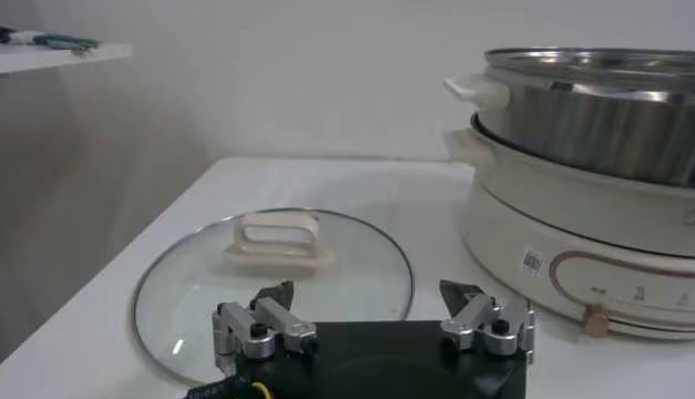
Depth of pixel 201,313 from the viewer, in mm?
340
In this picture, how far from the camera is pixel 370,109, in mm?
670
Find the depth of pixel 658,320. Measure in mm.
291
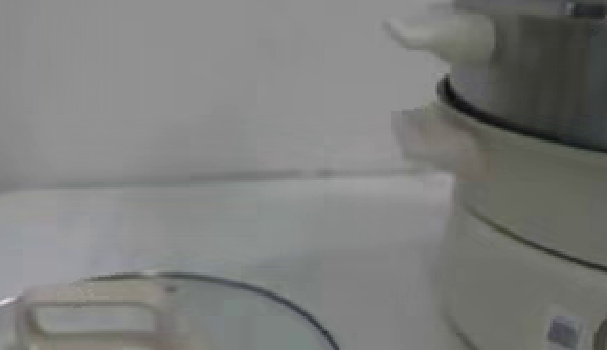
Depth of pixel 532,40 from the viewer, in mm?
325
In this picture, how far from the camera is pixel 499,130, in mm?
346
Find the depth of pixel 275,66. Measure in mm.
691
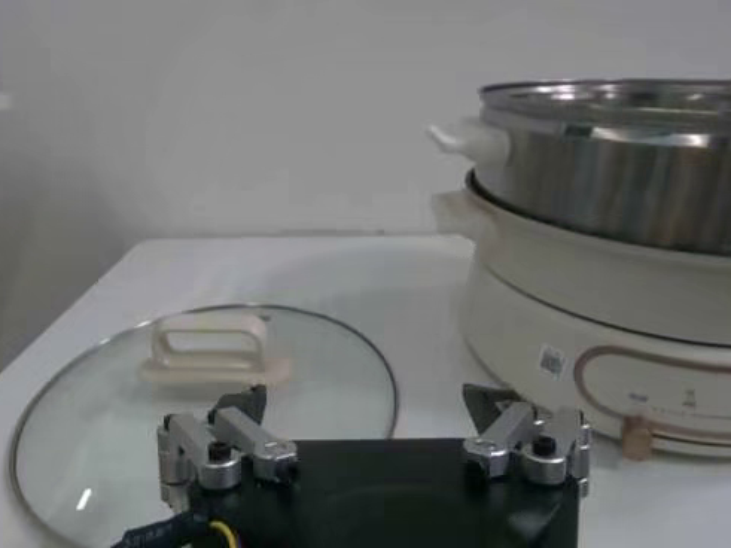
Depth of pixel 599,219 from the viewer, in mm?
290
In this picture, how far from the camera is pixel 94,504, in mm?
287
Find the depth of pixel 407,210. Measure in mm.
705
